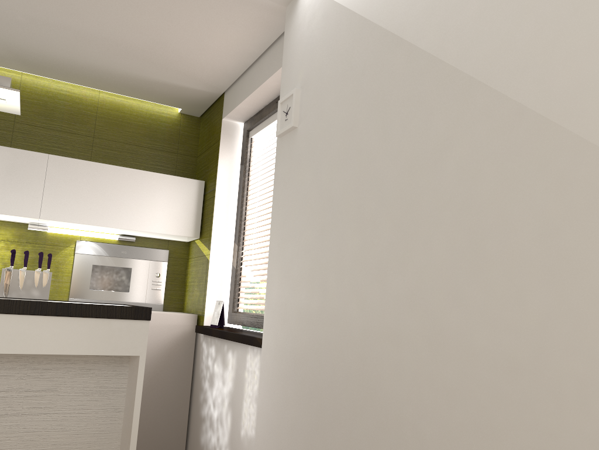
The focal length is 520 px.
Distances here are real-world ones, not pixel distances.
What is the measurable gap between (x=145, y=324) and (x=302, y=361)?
2.18 ft

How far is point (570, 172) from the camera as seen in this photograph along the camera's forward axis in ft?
3.58

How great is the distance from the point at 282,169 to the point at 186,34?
1140 millimetres

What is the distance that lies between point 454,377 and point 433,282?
0.83 ft

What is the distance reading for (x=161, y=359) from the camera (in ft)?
11.3

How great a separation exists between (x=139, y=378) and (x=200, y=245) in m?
1.79

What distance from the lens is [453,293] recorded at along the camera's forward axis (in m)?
1.34

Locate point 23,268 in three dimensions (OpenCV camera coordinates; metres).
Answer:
(-1.82, 0.29, 3.41)

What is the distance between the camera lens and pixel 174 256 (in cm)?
403

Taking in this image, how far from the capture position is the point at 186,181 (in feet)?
12.5

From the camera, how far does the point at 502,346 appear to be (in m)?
1.19

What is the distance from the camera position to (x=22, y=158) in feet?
10.9

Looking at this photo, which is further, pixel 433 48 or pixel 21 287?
pixel 21 287

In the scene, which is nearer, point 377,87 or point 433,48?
point 433,48

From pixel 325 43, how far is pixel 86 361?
1678 millimetres

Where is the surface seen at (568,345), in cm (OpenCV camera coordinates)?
(54, 24, 104)

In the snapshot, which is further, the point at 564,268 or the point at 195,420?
the point at 195,420

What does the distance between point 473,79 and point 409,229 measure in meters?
0.45

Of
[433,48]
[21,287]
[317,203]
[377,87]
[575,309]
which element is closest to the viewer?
[575,309]

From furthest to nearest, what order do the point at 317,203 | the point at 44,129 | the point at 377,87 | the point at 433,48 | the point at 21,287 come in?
the point at 44,129 → the point at 21,287 → the point at 317,203 → the point at 377,87 → the point at 433,48

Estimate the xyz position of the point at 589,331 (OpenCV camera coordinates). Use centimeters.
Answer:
(57, 21, 101)

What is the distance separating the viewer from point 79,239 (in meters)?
3.73

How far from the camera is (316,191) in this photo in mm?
2085
